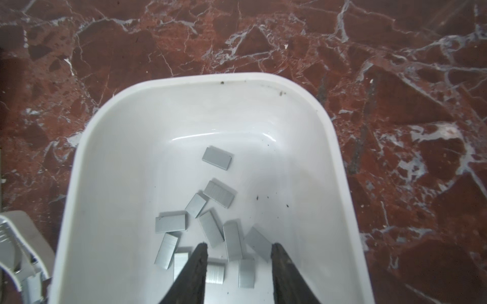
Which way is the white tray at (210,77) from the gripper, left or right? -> left
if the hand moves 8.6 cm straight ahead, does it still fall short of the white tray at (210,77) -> no
